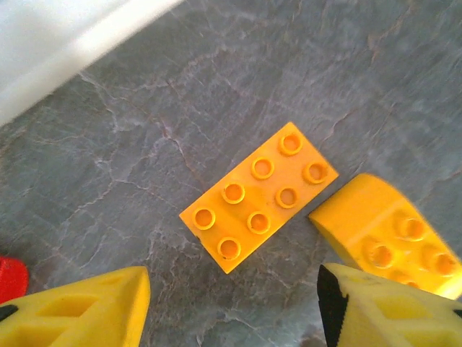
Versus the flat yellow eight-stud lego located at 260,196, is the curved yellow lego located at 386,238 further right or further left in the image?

Right

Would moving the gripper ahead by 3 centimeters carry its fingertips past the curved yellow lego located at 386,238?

Yes

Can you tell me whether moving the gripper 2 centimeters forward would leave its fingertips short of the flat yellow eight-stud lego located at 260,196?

Yes

